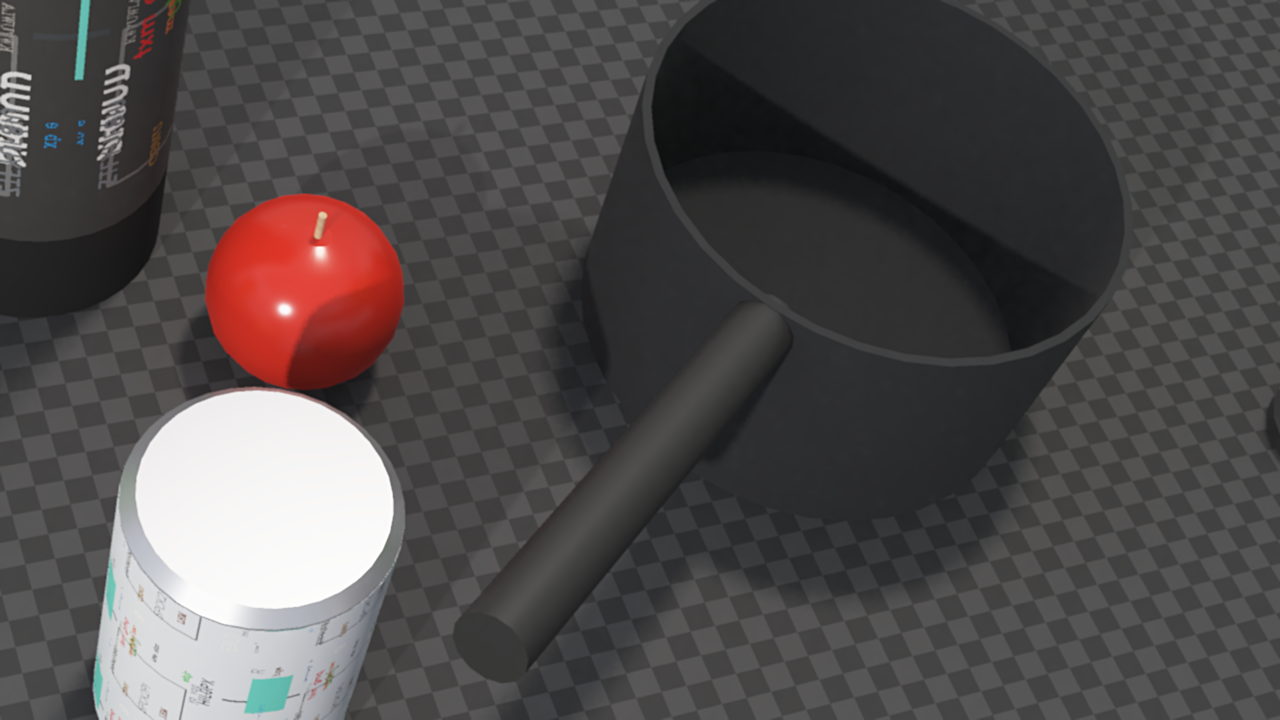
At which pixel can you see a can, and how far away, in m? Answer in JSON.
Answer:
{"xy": [246, 562], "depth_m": 0.560}

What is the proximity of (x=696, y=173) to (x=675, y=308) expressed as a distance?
0.429 feet

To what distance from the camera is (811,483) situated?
0.735 m

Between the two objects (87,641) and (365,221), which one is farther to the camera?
(365,221)

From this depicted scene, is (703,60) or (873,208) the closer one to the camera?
(703,60)

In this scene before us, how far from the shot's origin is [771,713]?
0.703 meters

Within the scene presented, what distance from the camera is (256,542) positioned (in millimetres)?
564

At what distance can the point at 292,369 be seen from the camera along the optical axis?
27.42 inches

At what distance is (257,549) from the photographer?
0.563 meters

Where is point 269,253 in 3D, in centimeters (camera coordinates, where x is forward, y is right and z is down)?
(68.8, -11.5, -3.3)

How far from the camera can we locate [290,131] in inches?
31.21

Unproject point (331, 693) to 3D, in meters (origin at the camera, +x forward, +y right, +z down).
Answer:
(0.606, -0.084, 0.091)

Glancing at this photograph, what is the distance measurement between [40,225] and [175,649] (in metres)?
0.173

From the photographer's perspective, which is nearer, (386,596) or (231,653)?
(231,653)

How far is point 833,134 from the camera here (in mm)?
836

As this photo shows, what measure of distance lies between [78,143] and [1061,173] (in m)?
0.339

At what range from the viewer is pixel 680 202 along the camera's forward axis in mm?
816

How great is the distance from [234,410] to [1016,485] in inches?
12.31
